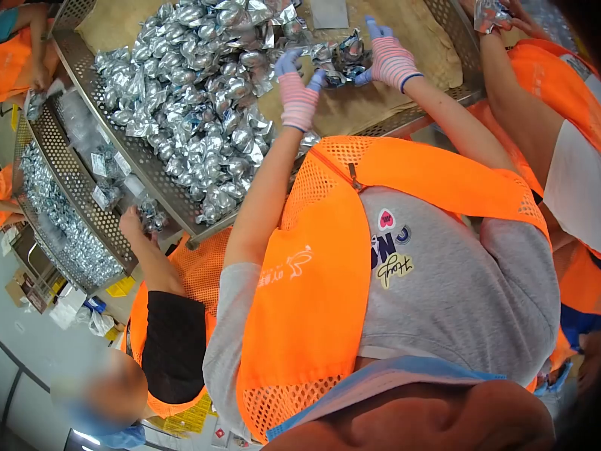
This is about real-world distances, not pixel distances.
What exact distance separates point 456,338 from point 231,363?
0.219m

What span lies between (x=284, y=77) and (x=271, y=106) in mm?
151

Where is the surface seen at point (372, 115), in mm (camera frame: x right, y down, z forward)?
(172, -250, 471)

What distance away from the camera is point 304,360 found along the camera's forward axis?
0.172 m

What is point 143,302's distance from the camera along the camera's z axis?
450 millimetres

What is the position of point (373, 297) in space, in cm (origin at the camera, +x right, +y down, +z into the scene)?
(6.2, 6.1, 18.2)

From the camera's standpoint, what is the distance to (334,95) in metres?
0.448

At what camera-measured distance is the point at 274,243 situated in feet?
0.938

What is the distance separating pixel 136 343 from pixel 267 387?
45.8 centimetres

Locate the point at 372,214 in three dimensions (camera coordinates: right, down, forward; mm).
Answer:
(76, -12, 233)

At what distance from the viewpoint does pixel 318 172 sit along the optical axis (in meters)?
0.311

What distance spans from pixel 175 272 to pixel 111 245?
0.389 meters

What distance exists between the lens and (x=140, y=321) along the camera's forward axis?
429 millimetres

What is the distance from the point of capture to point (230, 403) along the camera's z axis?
0.182 meters

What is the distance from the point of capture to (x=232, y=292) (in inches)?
11.03

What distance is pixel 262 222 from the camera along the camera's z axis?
0.357 m
